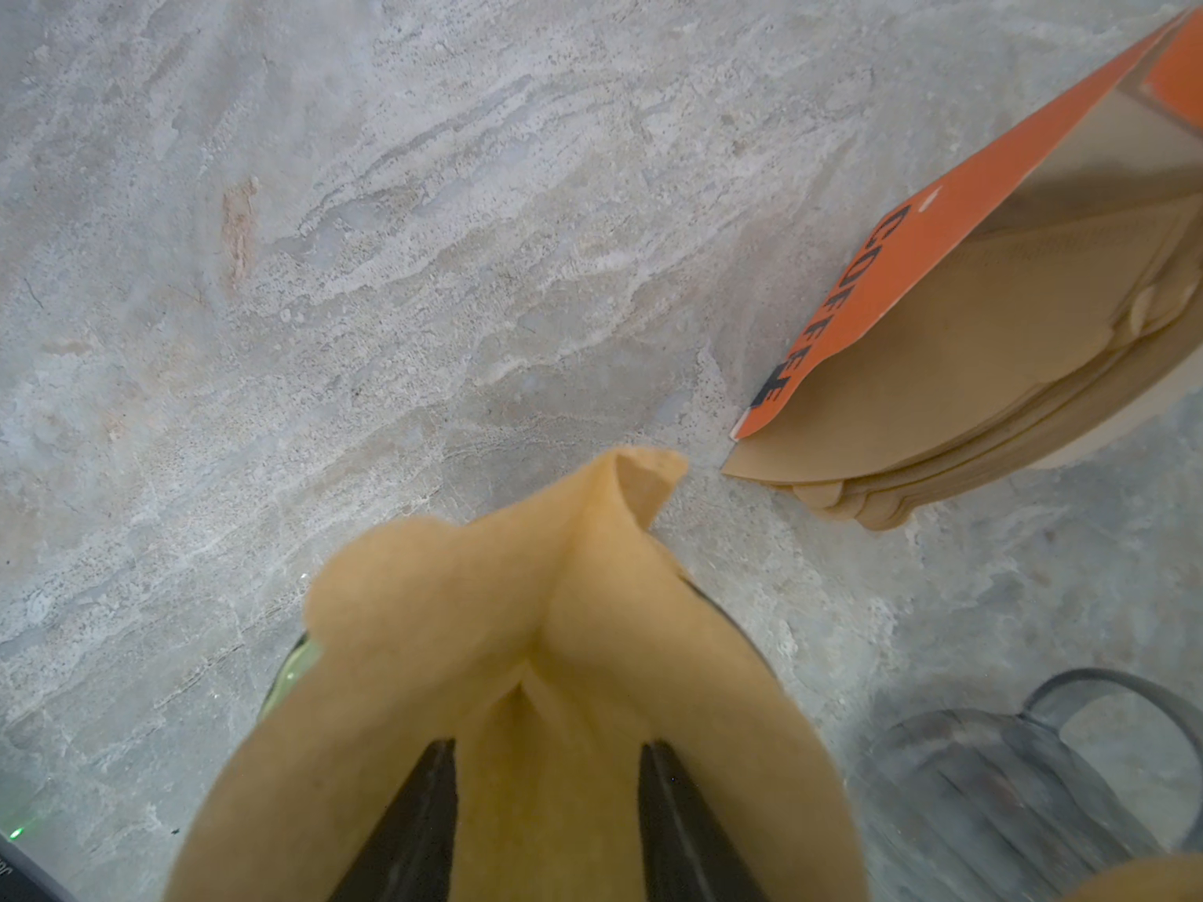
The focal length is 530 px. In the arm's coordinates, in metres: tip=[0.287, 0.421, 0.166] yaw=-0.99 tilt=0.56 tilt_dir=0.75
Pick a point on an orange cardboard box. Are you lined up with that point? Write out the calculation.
Orange cardboard box: at (1176, 80)
Going straight down, the gripper lands at: (577, 614)
Error right in the picture ~ 0.148 m
Error up in the picture ~ 0.140 m
Picture right, in the arm's axes = (cos(yaw), sin(yaw)) = (cos(-0.99), sin(-0.99)) = (0.549, -0.836)
Picture up, in the arm's axes = (-sin(yaw), cos(yaw)) = (0.836, 0.549)
Move = error right * picture right + error up * picture up = 0.148 * (0.549, -0.836) + 0.140 * (0.836, 0.549) = (0.198, -0.047) m
Goal = tip + move = (0.287, 0.421) + (0.198, -0.047) = (0.485, 0.374) m
Distance to move = sqrt(0.198**2 + (-0.047)**2) = 0.204 m
Lined up (within 0.02 m)? 0.204 >= 0.02, so no
